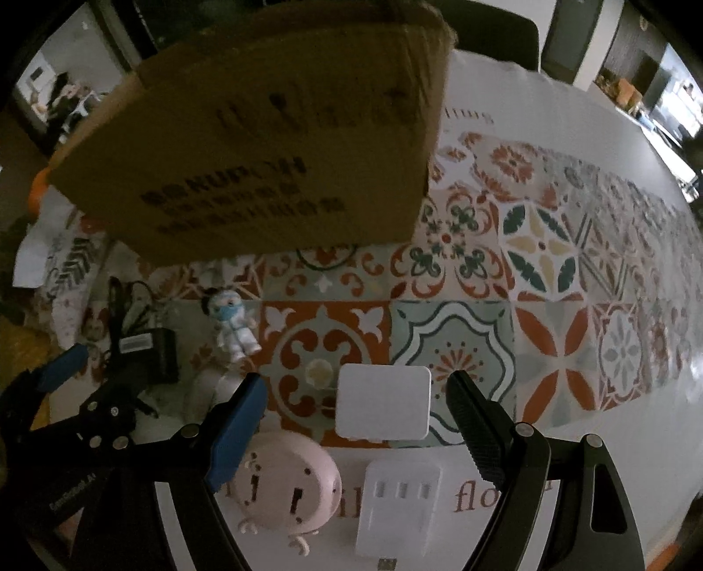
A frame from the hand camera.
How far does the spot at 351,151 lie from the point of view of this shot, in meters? Roughly 0.102 meters
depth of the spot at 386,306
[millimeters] Roughly 184 millimeters
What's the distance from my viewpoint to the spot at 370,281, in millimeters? Roughly 190 millimeters
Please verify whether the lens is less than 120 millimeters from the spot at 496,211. Nope
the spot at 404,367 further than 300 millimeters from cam Nope
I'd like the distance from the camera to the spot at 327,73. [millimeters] Roughly 64 millimeters
